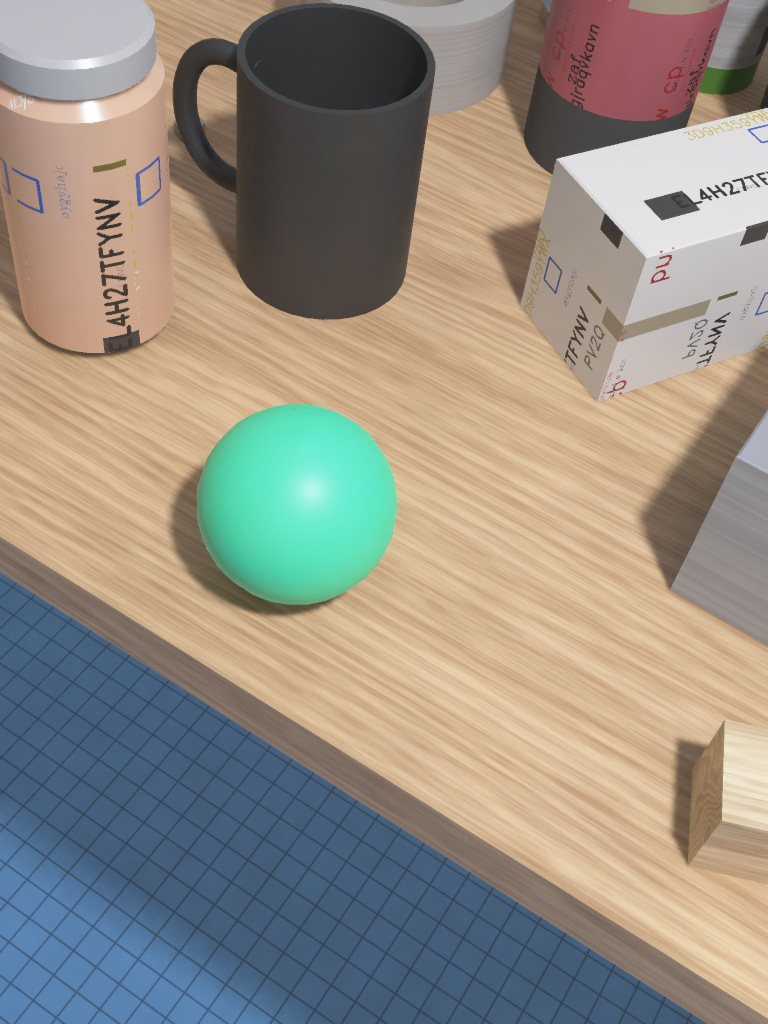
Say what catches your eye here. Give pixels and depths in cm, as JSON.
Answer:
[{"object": "mug", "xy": [317, 161], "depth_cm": 45.2}, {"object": "jar", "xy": [86, 170], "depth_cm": 41.4}]

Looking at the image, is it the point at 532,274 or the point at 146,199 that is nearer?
the point at 146,199

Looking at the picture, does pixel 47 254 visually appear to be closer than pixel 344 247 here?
Yes

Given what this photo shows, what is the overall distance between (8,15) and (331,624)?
226 millimetres

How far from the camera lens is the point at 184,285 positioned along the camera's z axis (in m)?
0.518

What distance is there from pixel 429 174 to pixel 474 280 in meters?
0.075

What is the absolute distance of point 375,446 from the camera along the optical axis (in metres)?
0.400

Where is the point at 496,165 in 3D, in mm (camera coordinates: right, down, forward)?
(54, -167, 592)

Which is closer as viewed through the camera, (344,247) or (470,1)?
(344,247)

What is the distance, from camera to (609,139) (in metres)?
0.564

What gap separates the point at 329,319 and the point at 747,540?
20.1 centimetres

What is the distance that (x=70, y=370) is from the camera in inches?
18.96

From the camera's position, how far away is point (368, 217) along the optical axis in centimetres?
47.7

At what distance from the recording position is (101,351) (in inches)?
18.90

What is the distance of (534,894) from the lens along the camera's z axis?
385 mm

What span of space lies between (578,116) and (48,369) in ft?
0.874

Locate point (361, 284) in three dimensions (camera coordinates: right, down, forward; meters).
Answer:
(-0.009, -0.093, 0.503)

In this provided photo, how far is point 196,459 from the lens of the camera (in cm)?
46.0
